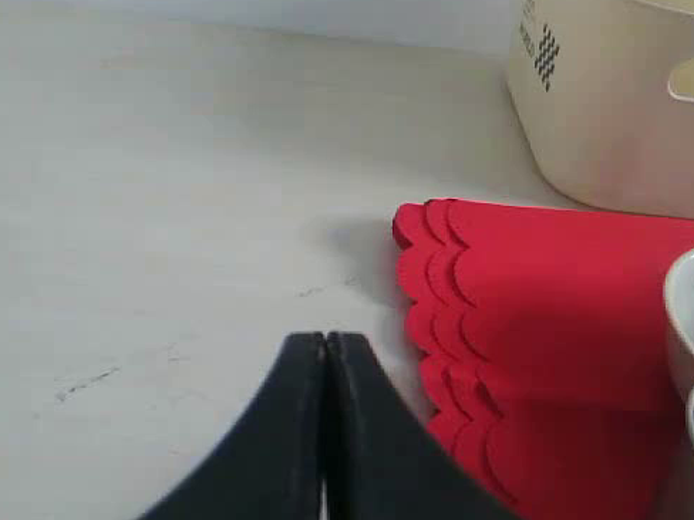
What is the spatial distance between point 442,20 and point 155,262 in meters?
0.390

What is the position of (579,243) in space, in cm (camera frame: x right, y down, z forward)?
(13.4, -1.0, 41.1)

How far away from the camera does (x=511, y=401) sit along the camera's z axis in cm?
32.8

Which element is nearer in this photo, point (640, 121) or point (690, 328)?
point (690, 328)

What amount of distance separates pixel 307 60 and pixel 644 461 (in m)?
0.424

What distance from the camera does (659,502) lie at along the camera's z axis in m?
0.267

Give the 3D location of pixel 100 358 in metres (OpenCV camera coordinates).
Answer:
(-0.117, 0.046, 0.334)

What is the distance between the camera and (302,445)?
0.083 m

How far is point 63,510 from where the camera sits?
0.913 feet

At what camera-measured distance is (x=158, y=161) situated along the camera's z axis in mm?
464

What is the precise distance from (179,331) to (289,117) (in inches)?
9.10

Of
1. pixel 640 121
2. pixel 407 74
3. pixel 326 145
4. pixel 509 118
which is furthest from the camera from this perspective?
pixel 407 74

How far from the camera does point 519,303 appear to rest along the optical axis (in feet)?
1.219

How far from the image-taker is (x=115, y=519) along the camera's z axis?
0.278m

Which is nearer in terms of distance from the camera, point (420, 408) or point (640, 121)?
point (420, 408)

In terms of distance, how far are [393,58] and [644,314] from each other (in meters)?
0.347

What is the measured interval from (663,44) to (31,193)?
377 millimetres

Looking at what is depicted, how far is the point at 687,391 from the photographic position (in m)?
0.301

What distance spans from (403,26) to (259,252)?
34.0 cm

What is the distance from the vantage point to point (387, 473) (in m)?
0.078

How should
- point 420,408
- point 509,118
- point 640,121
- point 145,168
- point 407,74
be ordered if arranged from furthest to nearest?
1. point 407,74
2. point 509,118
3. point 145,168
4. point 640,121
5. point 420,408

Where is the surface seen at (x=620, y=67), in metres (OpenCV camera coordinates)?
(0.159, -0.112, 0.406)

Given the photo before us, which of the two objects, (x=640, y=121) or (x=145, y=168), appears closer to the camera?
(x=640, y=121)
